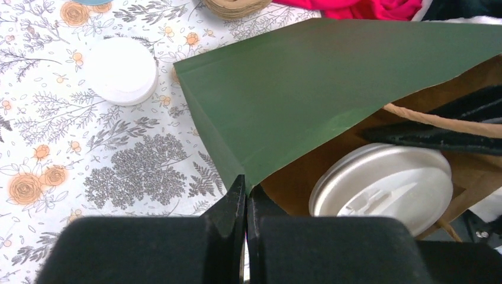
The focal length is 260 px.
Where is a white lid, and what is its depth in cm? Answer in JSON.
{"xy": [121, 67], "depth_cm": 35.4}
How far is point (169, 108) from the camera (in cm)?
38.8
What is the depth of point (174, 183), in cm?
38.4
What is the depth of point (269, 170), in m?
0.112
